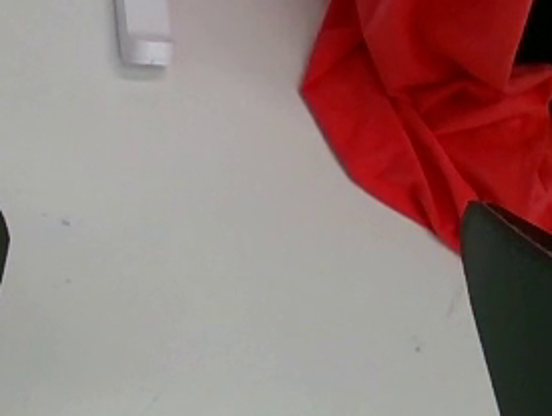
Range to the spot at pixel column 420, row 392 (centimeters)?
Roughly 45.6 centimeters.
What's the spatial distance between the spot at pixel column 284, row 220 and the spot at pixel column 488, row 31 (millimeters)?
Roughly 159 millimeters.
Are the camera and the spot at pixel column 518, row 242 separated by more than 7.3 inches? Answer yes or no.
No.
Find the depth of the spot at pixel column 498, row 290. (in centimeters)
Roughly 13.4 centimeters.
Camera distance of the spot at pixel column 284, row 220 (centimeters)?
Roughly 47.5 centimeters.
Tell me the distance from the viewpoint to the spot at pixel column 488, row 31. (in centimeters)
Roughly 43.0 centimeters.
